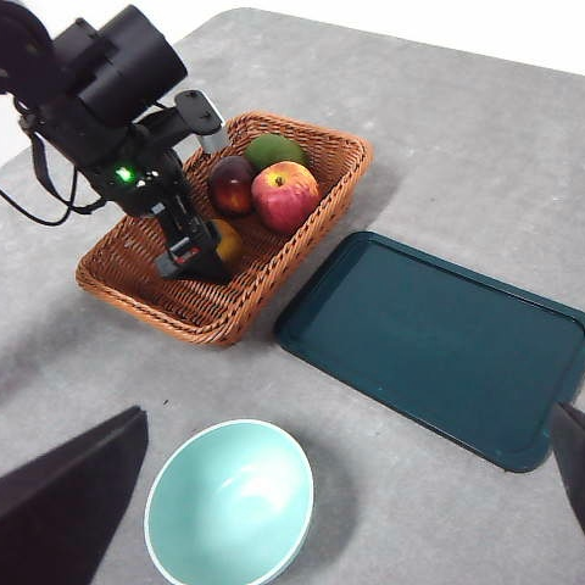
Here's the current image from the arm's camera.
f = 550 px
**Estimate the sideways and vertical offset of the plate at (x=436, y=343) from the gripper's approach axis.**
right 3 inches; down 6 inches

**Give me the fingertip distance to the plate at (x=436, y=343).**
15 inches

